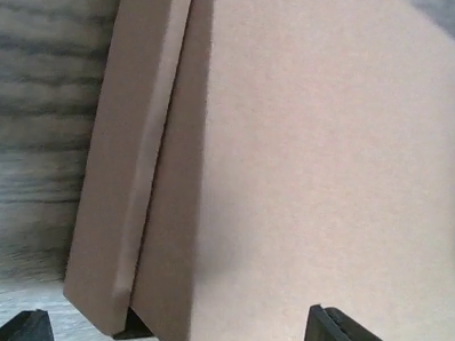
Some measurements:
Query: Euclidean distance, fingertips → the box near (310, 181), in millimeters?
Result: 67 millimeters
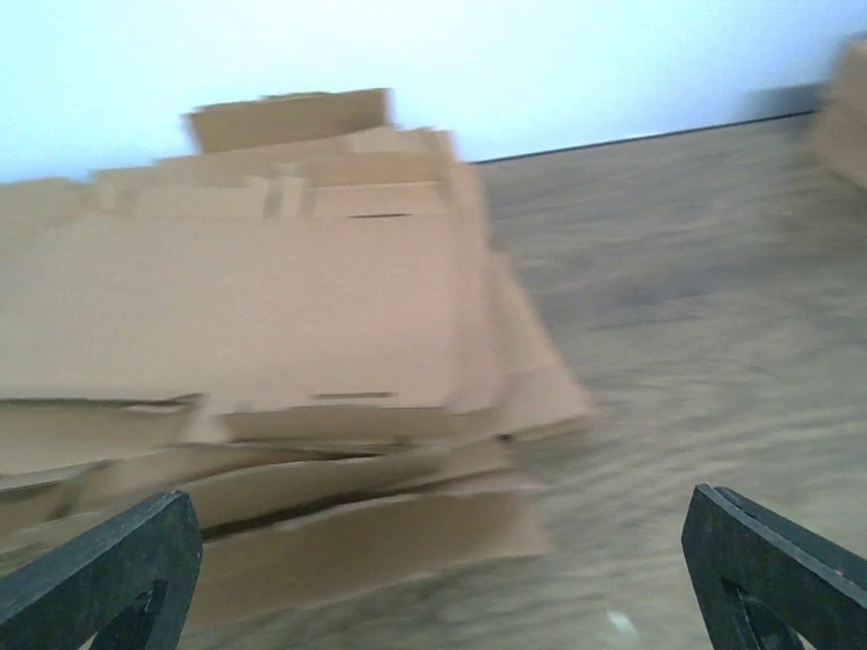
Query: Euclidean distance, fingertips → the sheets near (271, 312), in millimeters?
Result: 316 millimeters
